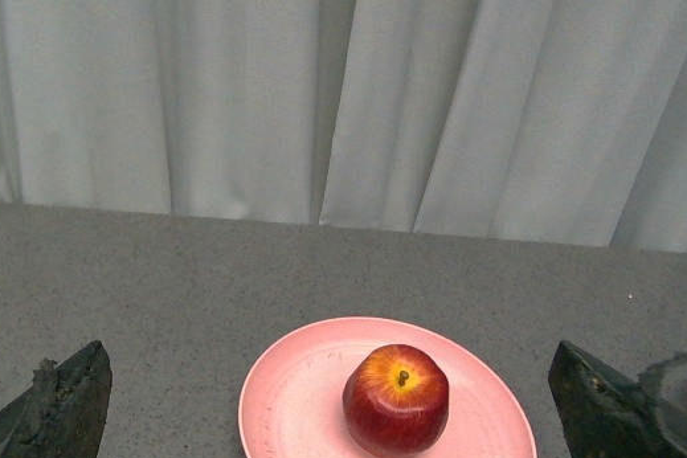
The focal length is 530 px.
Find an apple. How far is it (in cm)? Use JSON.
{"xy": [396, 396], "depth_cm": 37.1}
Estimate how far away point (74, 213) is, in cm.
71.2
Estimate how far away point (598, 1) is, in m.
0.552
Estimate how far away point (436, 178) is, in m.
0.661
